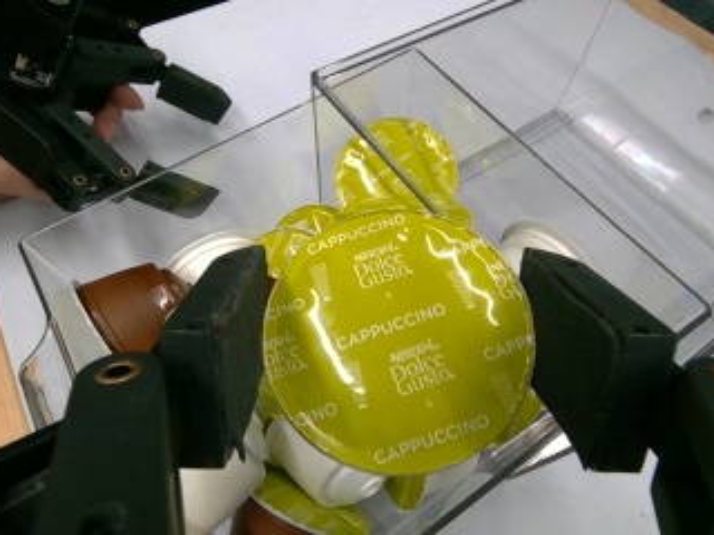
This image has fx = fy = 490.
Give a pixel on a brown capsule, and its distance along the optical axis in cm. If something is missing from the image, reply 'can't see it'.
column 130, row 302, 16.6 centimeters
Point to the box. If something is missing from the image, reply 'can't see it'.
column 661, row 143
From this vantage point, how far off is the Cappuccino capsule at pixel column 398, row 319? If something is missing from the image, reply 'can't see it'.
Maybe 9.2 centimeters.
